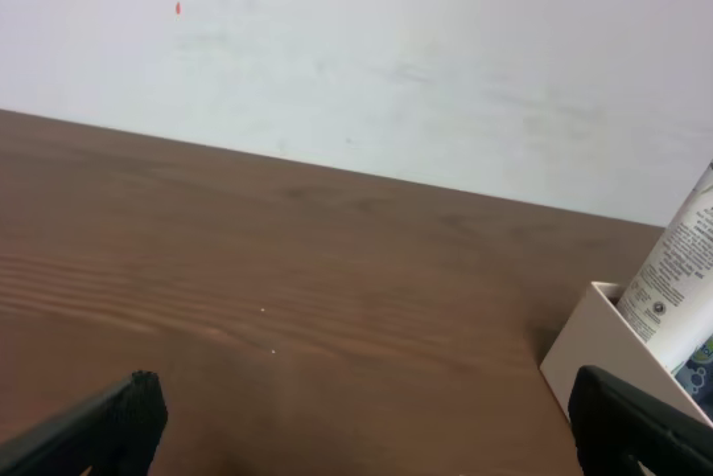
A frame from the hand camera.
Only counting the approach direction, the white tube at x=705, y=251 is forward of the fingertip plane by 14cm.
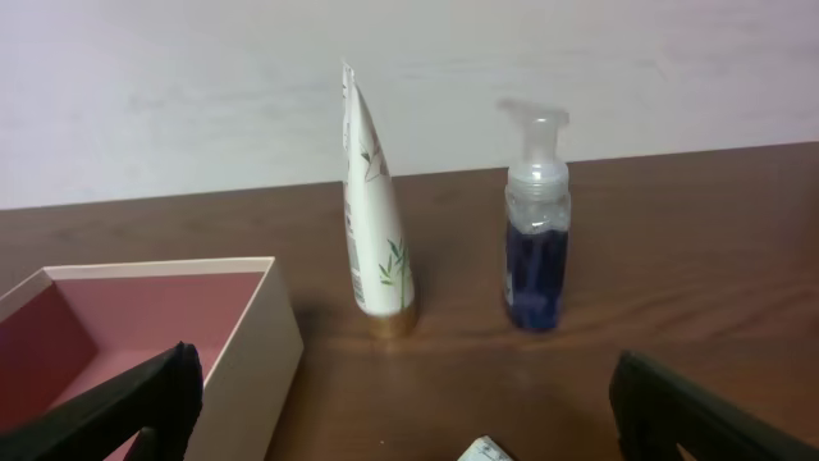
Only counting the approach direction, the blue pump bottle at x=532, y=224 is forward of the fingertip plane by 19cm.
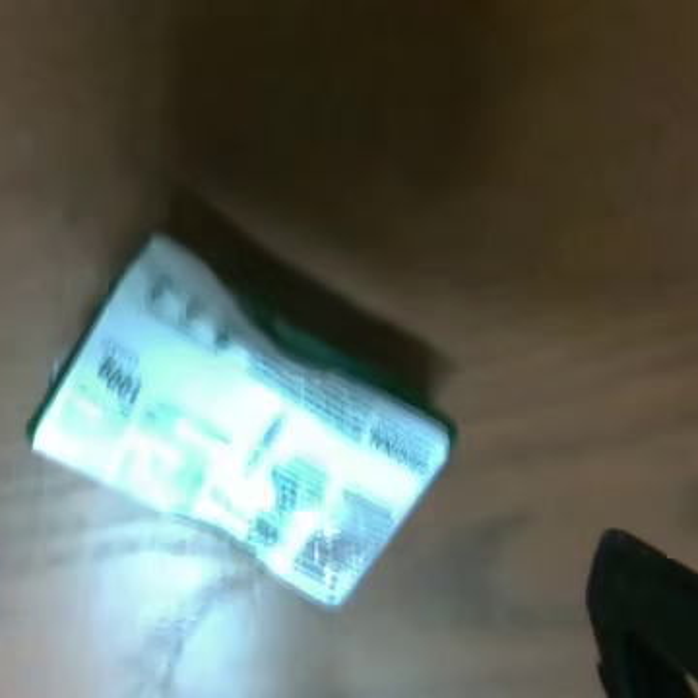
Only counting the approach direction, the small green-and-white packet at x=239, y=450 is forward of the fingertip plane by 5cm.
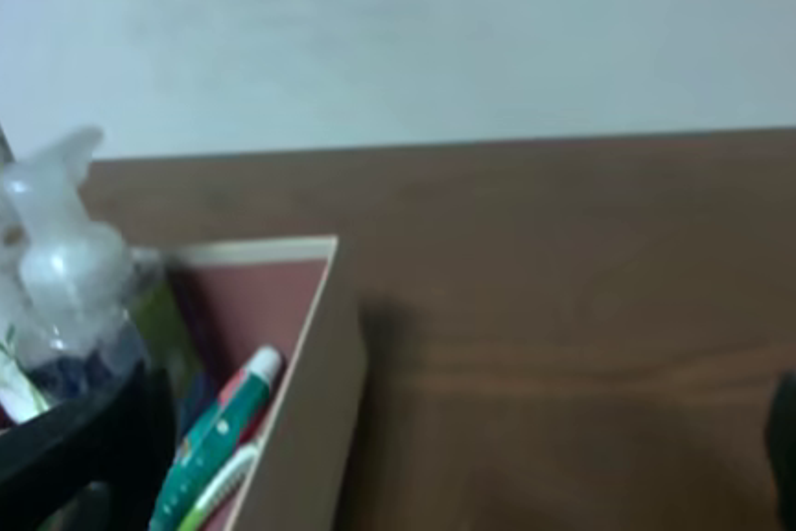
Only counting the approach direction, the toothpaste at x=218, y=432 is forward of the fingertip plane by 15cm.
